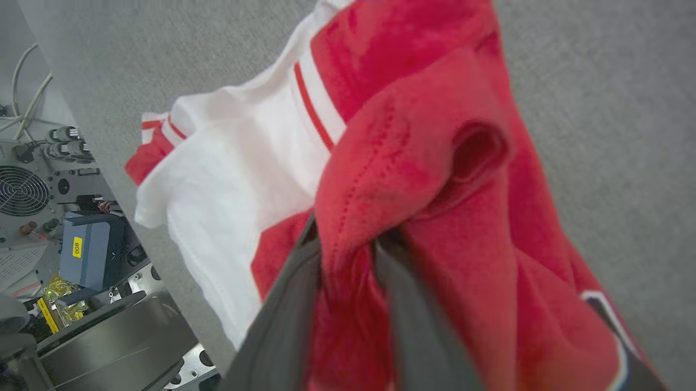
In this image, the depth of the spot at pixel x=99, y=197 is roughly 15 inches.
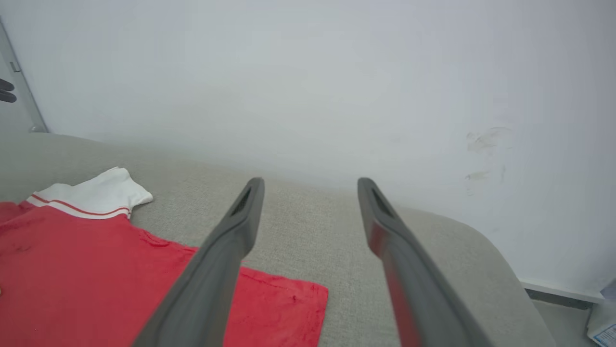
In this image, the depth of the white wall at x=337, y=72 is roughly 20 inches.
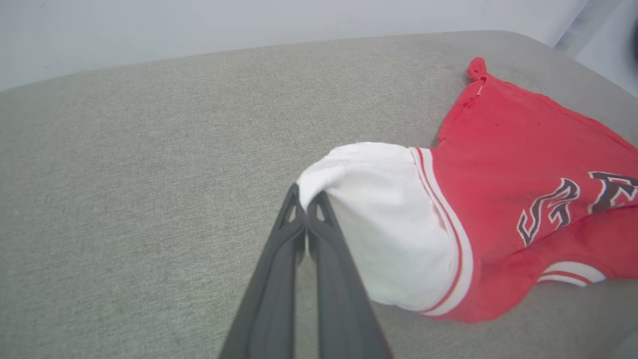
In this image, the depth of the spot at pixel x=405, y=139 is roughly 10 inches.
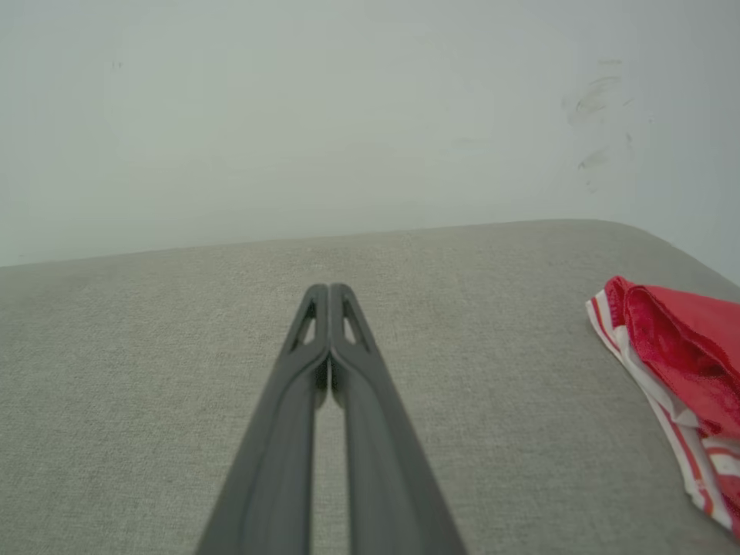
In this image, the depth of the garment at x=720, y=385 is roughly 8 inches.
